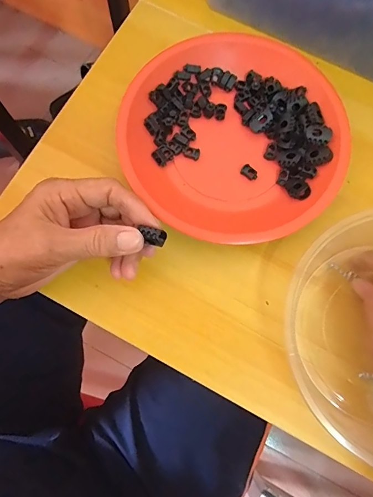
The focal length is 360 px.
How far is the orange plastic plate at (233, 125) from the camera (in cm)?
31.7
